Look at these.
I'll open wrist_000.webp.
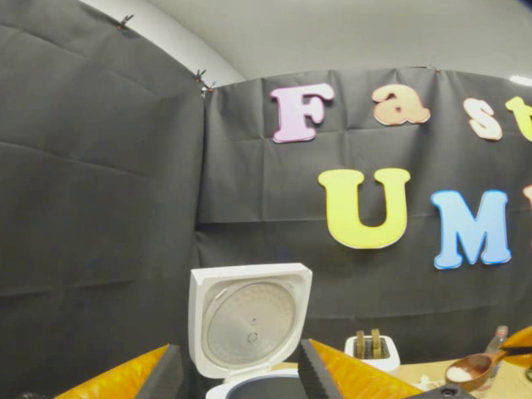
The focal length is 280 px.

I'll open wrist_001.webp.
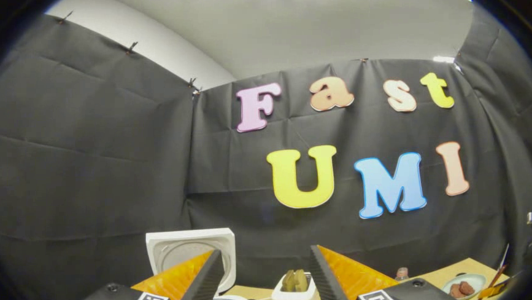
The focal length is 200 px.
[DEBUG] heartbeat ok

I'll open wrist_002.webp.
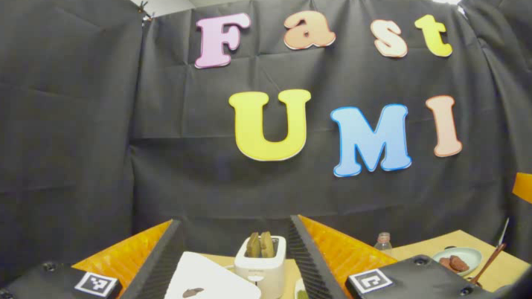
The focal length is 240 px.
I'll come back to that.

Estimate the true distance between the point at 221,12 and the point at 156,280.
1202 mm
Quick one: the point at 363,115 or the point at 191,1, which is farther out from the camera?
the point at 191,1
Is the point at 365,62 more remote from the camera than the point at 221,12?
nope
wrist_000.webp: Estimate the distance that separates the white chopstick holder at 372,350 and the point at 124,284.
773 mm
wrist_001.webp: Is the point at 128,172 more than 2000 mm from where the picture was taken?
nope
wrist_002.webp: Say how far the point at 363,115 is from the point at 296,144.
278 mm
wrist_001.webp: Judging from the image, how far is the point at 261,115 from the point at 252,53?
2103 mm
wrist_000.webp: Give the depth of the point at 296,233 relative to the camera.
1021 mm
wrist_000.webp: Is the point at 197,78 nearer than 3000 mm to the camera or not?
yep
